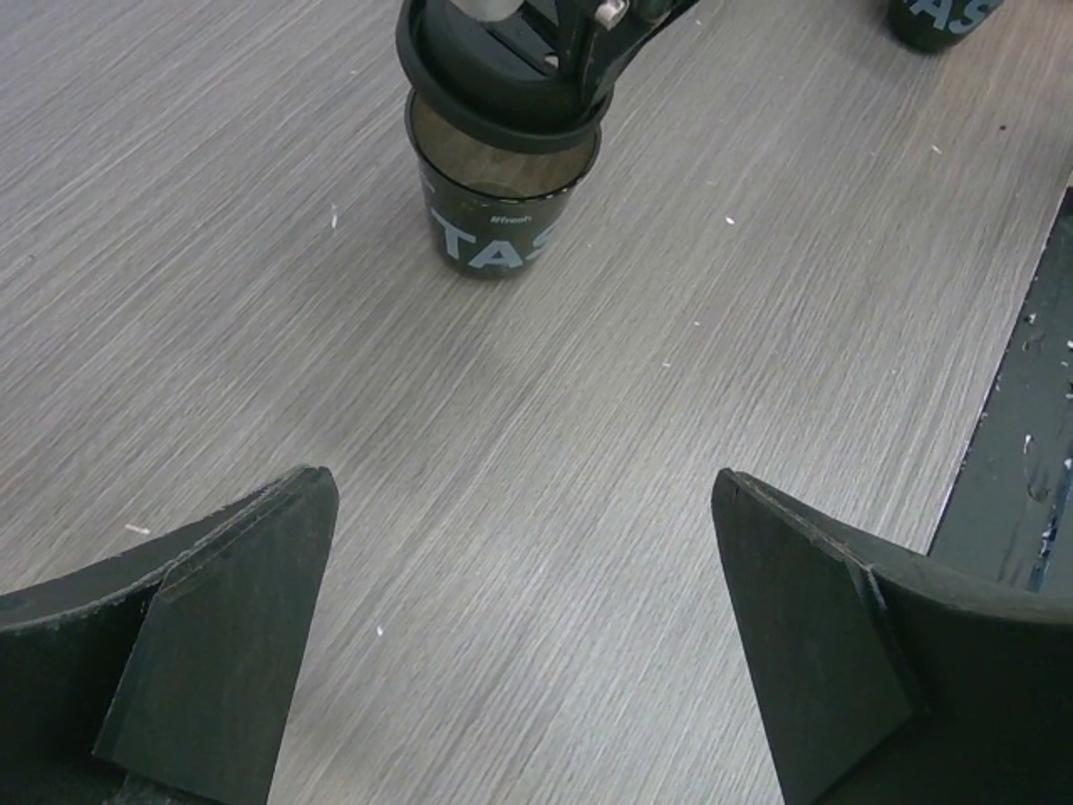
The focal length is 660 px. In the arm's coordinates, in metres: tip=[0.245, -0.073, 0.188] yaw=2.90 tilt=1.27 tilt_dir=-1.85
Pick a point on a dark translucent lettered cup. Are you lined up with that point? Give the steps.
Dark translucent lettered cup: at (495, 218)
Where the gripper would land if lowered straight down: (480, 585)
Gap right in the image ≈ -0.002 m
Gap up in the image ≈ 0.150 m
Image right, in the arm's axes = (cos(yaw), sin(yaw)) = (cos(2.90), sin(2.90)) = (-0.971, 0.239)
Image up, in the arm's axes = (-sin(yaw), cos(yaw)) = (-0.239, -0.971)
Move = gap right × image right + gap up × image up = -0.002 × (-0.971, 0.239) + 0.150 × (-0.239, -0.971) = (-0.034, -0.146) m
Goal = tip + move = (0.245, -0.073) + (-0.034, -0.146) = (0.211, -0.219) m
Length of the move = √((-0.034)² + (-0.146)²) = 0.150 m
Lined up (within 0.02 m)? 0.150 ≥ 0.02, so no
